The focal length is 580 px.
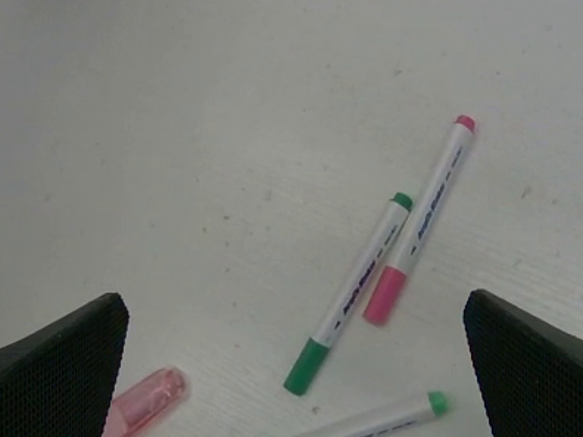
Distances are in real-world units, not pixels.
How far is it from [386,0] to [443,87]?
0.070m

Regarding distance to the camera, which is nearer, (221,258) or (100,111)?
(221,258)

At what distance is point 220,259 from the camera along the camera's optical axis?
1.132 feet

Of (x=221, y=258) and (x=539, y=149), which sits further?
(x=221, y=258)

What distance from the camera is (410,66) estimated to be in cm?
33.8

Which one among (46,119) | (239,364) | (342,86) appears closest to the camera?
(239,364)

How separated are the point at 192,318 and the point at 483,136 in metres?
0.195

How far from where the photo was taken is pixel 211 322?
13.27 inches

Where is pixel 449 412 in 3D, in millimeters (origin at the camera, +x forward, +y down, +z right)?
(287, 97, 79)

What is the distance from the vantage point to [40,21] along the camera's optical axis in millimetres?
438

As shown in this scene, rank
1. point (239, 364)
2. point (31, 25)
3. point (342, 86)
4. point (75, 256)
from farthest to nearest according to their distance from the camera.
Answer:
point (31, 25) → point (75, 256) → point (342, 86) → point (239, 364)

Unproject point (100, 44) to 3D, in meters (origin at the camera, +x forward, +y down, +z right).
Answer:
(0.414, -0.124, -0.136)

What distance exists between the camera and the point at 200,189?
0.360m

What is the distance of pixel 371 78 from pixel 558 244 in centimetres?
14.1

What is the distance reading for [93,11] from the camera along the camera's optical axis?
424 millimetres

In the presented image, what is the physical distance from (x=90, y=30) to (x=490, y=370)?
15.21 inches

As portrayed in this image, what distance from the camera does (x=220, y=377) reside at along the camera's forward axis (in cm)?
32.7

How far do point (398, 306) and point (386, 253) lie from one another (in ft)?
0.096

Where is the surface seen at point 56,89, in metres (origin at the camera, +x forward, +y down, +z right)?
(0.416, -0.093, -0.168)

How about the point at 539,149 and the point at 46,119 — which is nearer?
the point at 539,149

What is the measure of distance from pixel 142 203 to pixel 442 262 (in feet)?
0.623

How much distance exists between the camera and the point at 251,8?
0.382 m

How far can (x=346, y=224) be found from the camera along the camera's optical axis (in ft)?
1.071
